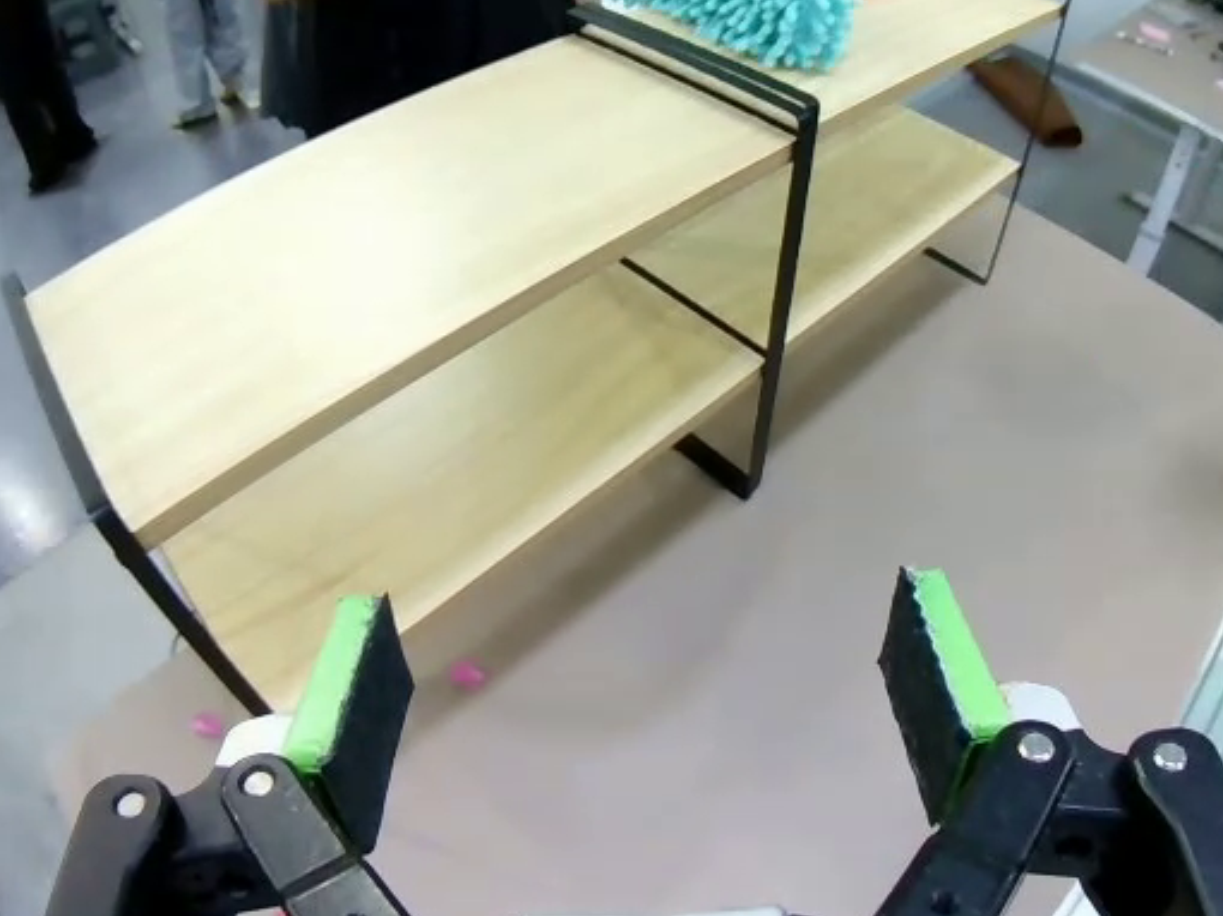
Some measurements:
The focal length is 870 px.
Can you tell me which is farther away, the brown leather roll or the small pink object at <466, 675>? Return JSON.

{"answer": "brown leather roll"}

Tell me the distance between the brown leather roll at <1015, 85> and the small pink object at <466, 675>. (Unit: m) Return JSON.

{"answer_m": 2.99}

